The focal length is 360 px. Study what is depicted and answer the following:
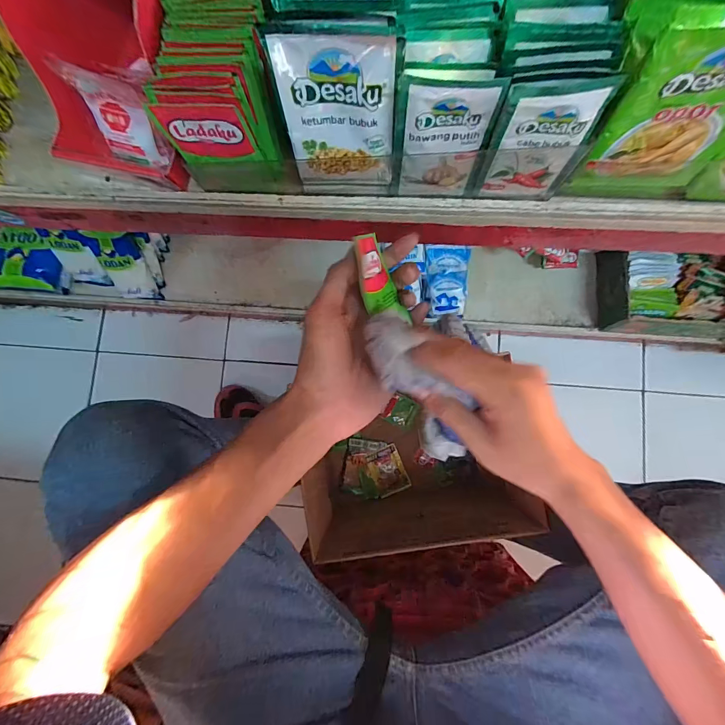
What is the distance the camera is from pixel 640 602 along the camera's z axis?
250 millimetres

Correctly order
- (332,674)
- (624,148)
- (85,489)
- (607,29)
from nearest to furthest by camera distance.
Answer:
(607,29)
(624,148)
(85,489)
(332,674)

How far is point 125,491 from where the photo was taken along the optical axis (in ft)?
0.93

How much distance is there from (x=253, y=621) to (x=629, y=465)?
31.69 inches

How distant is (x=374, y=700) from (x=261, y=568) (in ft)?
0.53

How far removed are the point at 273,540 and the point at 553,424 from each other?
29.3 centimetres

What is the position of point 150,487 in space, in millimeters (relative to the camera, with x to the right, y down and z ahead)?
(-170, 101, 291)

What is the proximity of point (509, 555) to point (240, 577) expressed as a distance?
54.7 cm

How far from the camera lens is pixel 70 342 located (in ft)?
2.86

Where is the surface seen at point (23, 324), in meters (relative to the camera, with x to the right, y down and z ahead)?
(-0.816, -0.091, 0.869)

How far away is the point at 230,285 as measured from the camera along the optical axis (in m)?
0.79

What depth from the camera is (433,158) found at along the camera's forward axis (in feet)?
0.88

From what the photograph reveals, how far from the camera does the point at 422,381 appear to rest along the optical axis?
0.23 meters

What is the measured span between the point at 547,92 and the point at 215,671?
1.561ft

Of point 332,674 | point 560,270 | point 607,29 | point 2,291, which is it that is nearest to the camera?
point 607,29

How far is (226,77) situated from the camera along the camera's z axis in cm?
23.6

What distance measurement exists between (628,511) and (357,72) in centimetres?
34.2

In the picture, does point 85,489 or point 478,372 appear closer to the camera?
point 478,372

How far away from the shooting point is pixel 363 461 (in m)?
0.76

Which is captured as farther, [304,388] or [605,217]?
[605,217]

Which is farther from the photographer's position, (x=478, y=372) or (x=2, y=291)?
(x=2, y=291)

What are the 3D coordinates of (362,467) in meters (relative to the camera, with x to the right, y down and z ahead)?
(0.001, 0.219, 0.753)

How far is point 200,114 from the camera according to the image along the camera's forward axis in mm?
245
